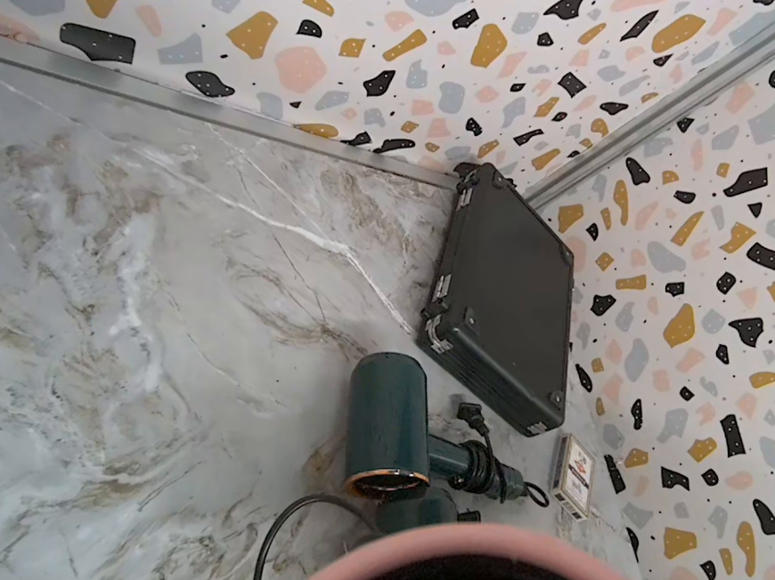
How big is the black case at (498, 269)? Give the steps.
Physical size ≈ 29.7 cm
Opposite edges: (489, 406), (505, 177)
Size in the image = sqrt((505 - 489)^2 + (406 - 177)^2) = 230 px
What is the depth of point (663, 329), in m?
0.884
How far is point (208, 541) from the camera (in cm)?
43.8
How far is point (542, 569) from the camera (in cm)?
7.6
